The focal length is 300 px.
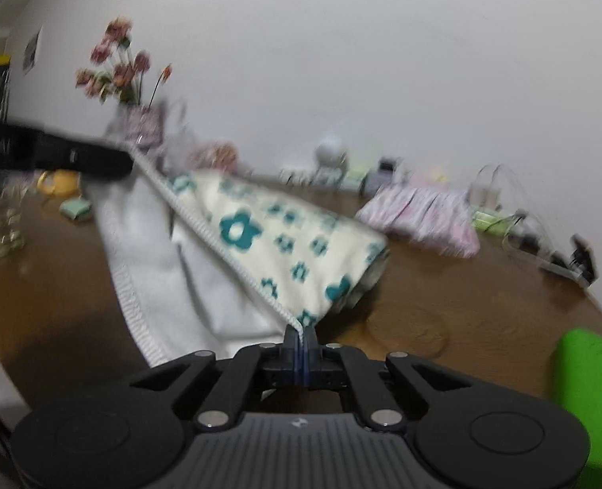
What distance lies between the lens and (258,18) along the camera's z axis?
0.704 metres

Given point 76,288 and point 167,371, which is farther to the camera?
point 76,288

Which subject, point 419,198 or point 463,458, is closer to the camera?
point 463,458

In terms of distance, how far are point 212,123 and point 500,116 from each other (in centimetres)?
83.7

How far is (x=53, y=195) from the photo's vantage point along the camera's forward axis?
2.053 ft

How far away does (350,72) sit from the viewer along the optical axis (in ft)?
2.258

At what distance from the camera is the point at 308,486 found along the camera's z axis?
37 millimetres

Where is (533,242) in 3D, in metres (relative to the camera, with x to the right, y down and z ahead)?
(0.526, -0.015, 0.522)

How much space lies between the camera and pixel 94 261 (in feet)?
1.090

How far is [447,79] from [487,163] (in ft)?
0.786

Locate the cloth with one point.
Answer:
[269, 237]

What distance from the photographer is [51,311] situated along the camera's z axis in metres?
0.222

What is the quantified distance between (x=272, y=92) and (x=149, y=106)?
0.506m

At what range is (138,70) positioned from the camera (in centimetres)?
71.8

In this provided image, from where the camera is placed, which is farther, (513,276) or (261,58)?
(261,58)

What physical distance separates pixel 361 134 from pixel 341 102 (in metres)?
0.103

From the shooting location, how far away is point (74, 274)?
29.4cm

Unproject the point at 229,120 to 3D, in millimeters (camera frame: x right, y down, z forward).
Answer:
(-221, -385, 847)
